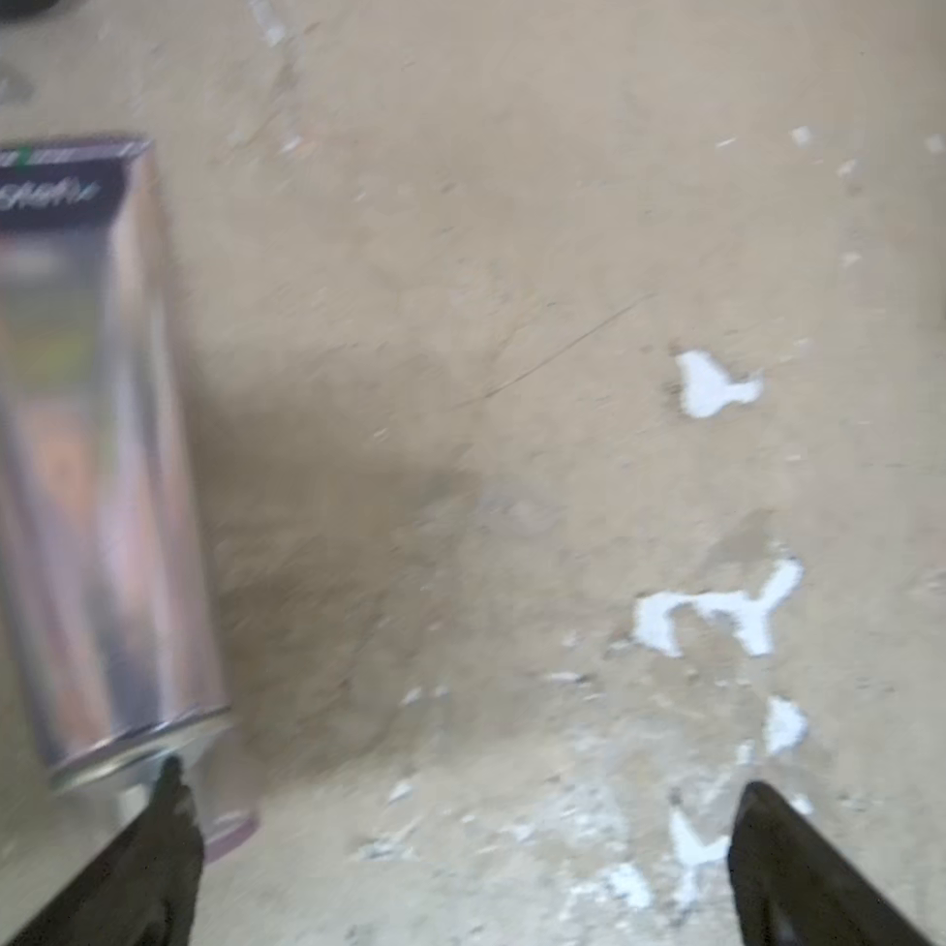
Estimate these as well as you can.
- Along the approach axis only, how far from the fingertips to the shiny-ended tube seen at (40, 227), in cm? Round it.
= 9
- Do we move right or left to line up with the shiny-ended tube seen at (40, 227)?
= left
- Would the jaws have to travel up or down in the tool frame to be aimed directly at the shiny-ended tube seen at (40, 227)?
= up
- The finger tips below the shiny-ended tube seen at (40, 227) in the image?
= yes
